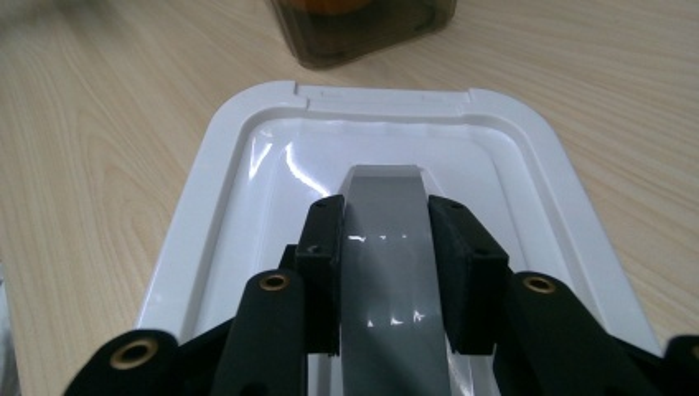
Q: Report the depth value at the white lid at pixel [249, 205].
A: Depth: 13.9 centimetres.
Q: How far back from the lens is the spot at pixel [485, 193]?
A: Looks like 15.3 centimetres.
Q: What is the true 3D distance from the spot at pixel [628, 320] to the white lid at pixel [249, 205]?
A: Just about 14.0 centimetres.
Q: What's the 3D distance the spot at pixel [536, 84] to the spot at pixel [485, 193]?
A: Best guess: 10.8 centimetres.
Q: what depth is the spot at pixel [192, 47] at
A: Looks like 30.9 centimetres.
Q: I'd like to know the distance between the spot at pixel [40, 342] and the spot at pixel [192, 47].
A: About 24.5 centimetres, straight-line.
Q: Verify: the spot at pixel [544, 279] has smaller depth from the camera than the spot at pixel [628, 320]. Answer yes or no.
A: Yes.
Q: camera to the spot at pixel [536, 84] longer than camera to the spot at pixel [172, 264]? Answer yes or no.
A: Yes.
